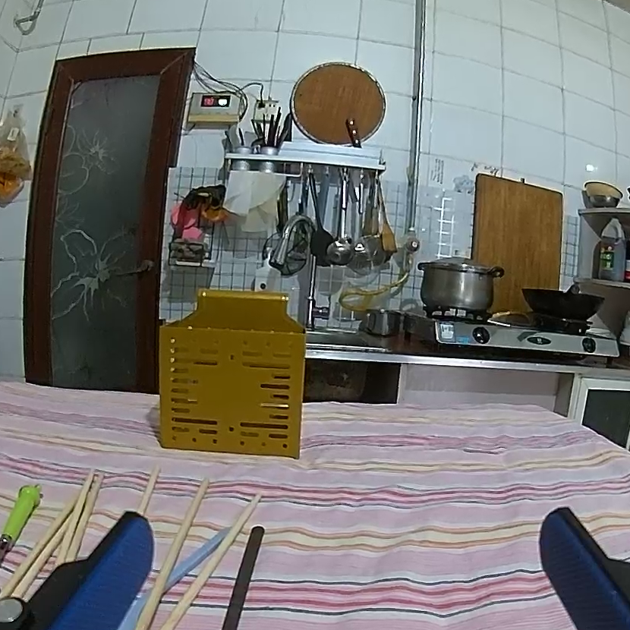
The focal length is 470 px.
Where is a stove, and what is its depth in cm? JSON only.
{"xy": [571, 340], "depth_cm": 142.2}
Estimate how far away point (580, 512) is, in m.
0.360
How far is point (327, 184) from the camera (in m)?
1.644
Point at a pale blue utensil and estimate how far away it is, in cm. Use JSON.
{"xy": [209, 546], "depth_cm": 29.6}
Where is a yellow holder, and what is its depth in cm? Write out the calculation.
Pixel: (234, 357)
Edge pixels: (160, 368), (304, 376)
Span in pixels = sqrt((304 - 160)^2 + (376 - 368)^2) = 144 px
Physical span ≈ 15.0 cm
Depth = focal length * physical span / span in pixels = 470 * 15.0 / 144 = 49.0 cm
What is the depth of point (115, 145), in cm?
156.4
